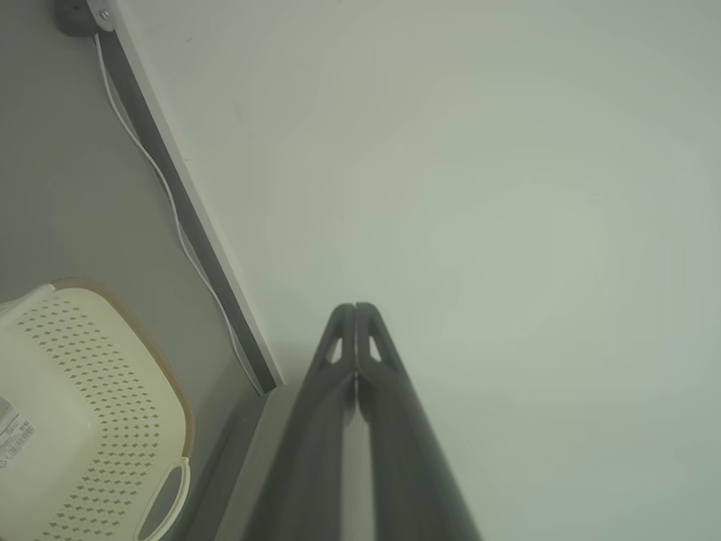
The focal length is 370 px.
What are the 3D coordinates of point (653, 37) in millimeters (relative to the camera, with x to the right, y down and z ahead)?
(439, -350, 533)

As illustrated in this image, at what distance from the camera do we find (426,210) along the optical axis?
70.6cm

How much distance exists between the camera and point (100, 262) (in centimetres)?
57.5

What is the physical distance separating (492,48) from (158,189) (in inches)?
25.75

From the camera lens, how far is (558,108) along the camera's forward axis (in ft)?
1.96

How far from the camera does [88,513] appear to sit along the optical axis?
42.7 centimetres

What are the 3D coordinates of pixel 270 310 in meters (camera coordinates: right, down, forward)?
(-0.214, 0.098, 0.874)

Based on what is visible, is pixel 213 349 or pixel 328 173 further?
pixel 213 349

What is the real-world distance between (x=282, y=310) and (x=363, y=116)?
469 millimetres

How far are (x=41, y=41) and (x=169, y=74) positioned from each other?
18.2 centimetres

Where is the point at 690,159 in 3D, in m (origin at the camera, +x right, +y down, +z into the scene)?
(0.558, -0.188, 0.598)

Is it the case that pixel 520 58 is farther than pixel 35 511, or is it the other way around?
pixel 520 58

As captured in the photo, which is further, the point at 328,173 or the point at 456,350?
the point at 456,350

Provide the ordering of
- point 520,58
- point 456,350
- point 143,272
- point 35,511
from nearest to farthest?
1. point 35,511
2. point 520,58
3. point 143,272
4. point 456,350

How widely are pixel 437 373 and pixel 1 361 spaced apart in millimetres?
797

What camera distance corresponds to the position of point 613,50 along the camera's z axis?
54.9cm

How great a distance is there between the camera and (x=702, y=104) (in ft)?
1.84

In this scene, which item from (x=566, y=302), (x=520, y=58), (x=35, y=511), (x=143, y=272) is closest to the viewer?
(x=35, y=511)

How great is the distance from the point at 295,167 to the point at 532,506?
1199mm

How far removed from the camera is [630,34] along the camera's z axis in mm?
536

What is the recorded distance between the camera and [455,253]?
2.433 ft

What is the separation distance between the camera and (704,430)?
2.737 ft

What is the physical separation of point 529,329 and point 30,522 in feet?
2.89
